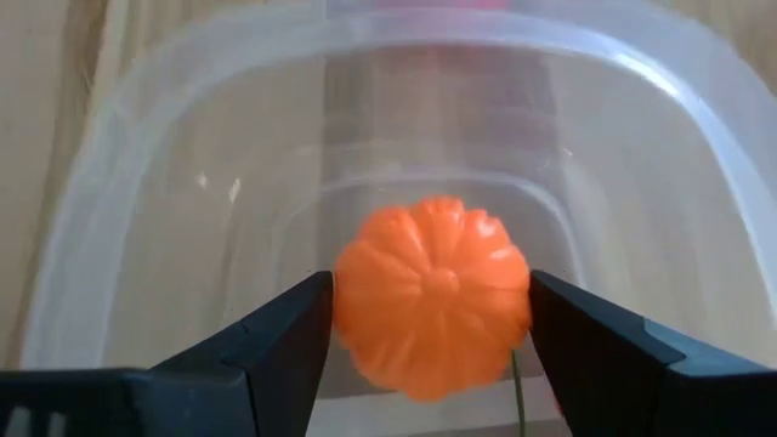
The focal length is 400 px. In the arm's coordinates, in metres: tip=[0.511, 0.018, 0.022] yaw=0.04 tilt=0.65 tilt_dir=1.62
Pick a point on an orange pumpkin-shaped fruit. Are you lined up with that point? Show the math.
Orange pumpkin-shaped fruit: at (432, 298)
Going straight down, the gripper lands at: (434, 288)
Gap right in the picture ≈ -0.002 m
Gap up in the picture ≈ -0.004 m
Picture right, in the arm's axes = (cos(yaw), sin(yaw)) = (cos(0.04), sin(0.04)) = (0.999, 0.040)
Picture up, in the arm's axes = (-sin(yaw), cos(yaw)) = (-0.040, 0.999)
Move = gap right · picture right + gap up · picture up = -0.002 · (0.999, 0.040) + (-0.004) · (-0.040, 0.999) = (-0.002, -0.004) m
New position = tip + move = (0.511, 0.018) + (-0.002, -0.004) = (0.509, 0.014) m
Length of the move = √((-0.002)² + (-0.004)²) = 0.004 m
Lined up (within 0.02 m)? 0.004 < 0.02, so yes
